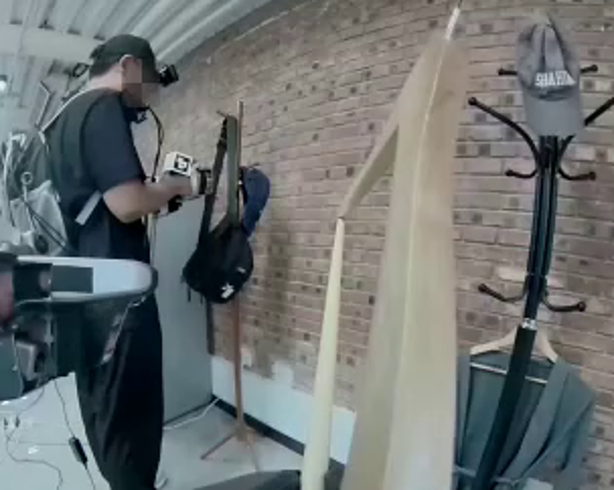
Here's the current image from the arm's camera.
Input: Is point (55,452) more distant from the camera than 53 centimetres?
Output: Yes
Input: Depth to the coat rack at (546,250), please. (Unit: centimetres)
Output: It's roughly 63.8 centimetres from the lens.
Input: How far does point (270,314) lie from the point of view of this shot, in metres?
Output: That's 1.616 metres.
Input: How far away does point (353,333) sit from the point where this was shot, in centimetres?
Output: The depth is 129.9 centimetres.
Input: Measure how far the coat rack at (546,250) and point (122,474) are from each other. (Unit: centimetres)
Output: Around 145.9 centimetres.
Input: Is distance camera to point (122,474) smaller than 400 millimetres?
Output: No
